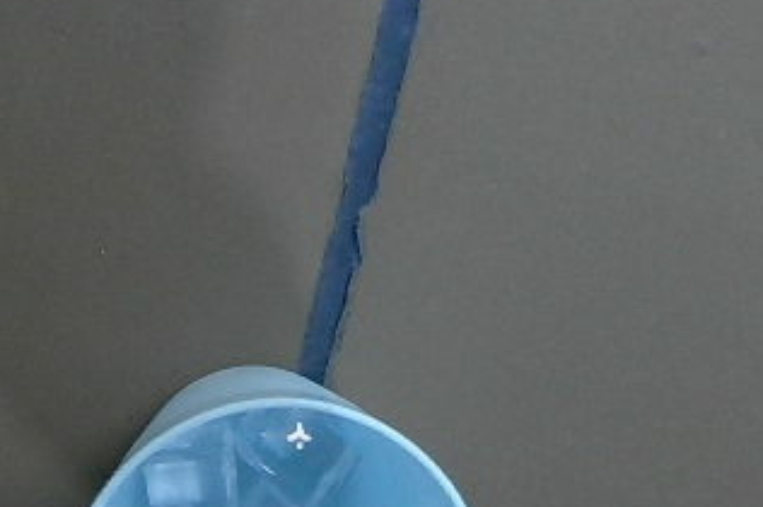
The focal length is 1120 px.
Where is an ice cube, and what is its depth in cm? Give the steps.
Pixel: (187, 479)
Endpoints: (147, 493), (236, 485)
Size in the image = √((236 - 147)² + (493 - 485)²) = 89 px
Real size ≈ 2.1 cm
Distance = focal length × real size / size in the image = 1120 × 2.1 / 89 = 26.4 cm
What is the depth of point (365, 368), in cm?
28.3
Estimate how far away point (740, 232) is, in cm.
29.2
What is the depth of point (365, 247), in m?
0.28
